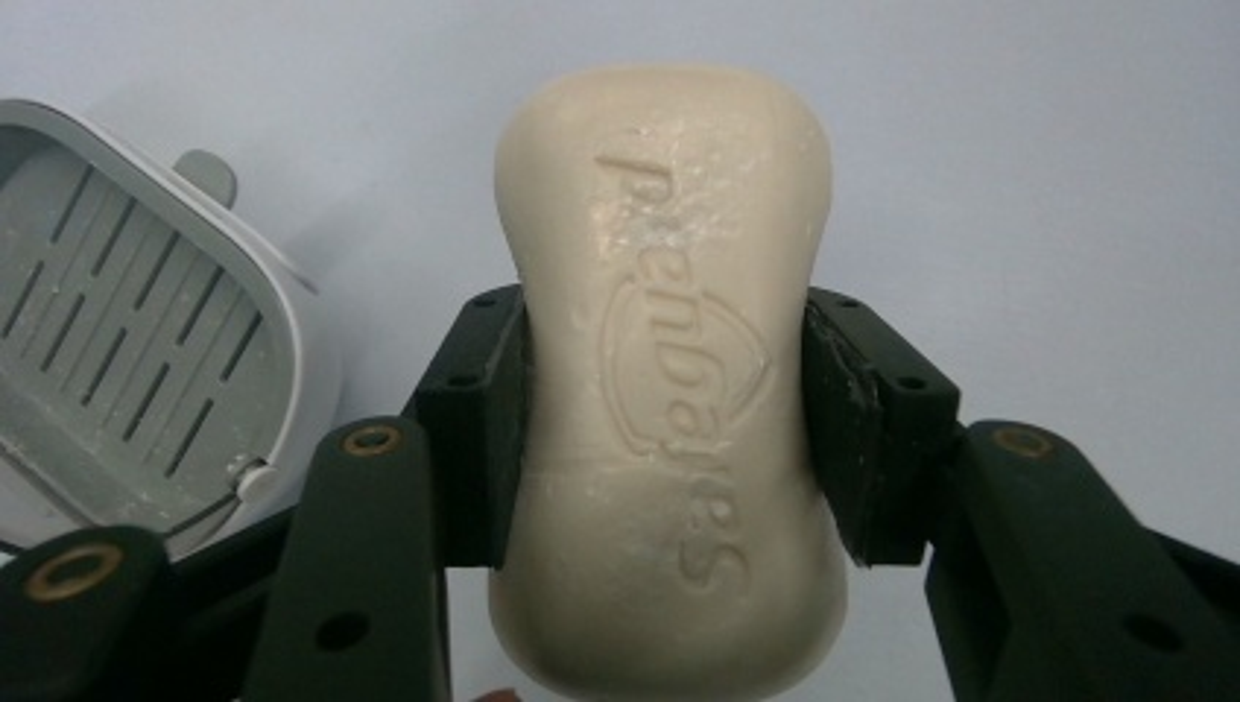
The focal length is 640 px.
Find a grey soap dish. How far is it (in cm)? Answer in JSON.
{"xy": [165, 343], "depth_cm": 16.7}
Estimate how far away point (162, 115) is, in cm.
21.3
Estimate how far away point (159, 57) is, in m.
0.217
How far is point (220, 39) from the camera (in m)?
0.218
